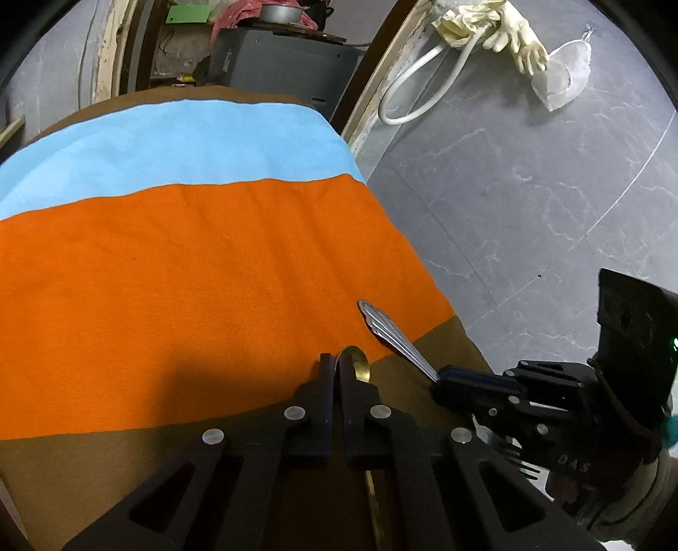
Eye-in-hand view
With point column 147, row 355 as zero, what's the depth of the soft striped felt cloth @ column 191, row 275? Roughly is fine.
About 3 centimetres.
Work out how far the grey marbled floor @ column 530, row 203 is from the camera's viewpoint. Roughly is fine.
About 44 centimetres.
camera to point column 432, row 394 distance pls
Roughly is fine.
About 14 centimetres.
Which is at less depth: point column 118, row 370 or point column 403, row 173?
Point column 118, row 370.
